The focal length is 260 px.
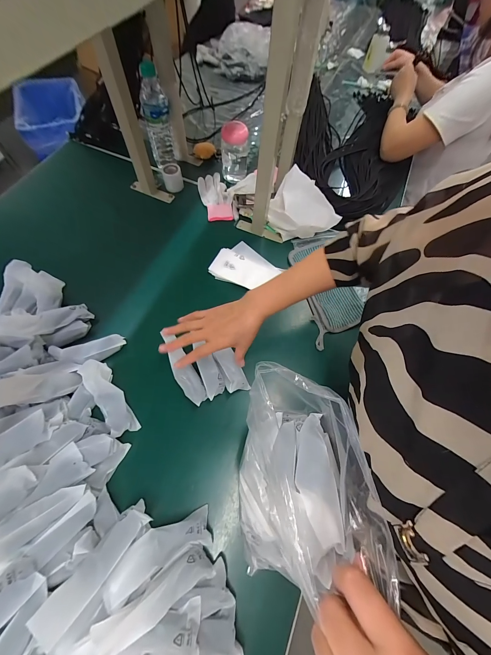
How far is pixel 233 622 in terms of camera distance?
353mm

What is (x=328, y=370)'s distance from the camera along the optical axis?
1.723ft

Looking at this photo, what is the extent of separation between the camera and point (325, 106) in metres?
1.00

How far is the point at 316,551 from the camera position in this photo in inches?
10.03

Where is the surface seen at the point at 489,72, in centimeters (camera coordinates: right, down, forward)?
(59.4, -62.0, 62.5)

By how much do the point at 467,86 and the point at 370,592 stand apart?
1033 mm

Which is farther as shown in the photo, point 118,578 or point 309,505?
point 118,578

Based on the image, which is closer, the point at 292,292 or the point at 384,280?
the point at 384,280

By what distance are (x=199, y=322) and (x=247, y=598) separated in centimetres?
41.9

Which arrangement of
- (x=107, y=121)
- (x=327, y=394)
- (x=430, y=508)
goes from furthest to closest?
(x=107, y=121), (x=327, y=394), (x=430, y=508)

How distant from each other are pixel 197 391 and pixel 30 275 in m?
0.43

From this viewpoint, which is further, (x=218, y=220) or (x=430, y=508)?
(x=218, y=220)

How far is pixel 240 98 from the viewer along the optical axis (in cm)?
102.6

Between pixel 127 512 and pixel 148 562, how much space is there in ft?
0.24

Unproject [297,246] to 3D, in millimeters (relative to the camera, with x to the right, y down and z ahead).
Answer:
(132, -207, 652)

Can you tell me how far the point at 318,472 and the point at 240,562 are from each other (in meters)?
0.23

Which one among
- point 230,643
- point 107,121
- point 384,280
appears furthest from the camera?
point 107,121

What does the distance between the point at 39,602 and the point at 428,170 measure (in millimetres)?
1256

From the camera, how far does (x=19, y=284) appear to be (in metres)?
0.54

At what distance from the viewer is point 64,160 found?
747 mm

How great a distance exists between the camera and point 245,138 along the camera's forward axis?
0.67 m

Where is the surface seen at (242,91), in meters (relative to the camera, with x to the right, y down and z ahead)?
(-0.011, -0.963, 1.049)

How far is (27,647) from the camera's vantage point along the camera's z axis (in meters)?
0.28
